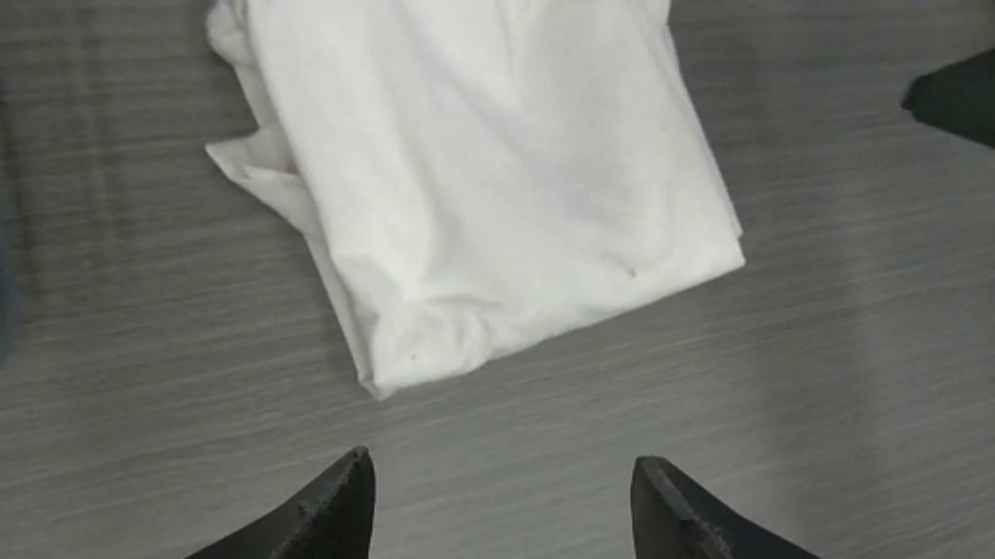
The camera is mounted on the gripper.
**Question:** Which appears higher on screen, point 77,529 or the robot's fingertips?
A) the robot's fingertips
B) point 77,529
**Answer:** A) the robot's fingertips

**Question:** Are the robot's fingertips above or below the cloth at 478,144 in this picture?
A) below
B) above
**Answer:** A) below

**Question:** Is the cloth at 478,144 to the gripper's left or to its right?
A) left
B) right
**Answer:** A) left

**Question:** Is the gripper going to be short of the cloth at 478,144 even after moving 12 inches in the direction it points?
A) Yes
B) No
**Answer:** B) No

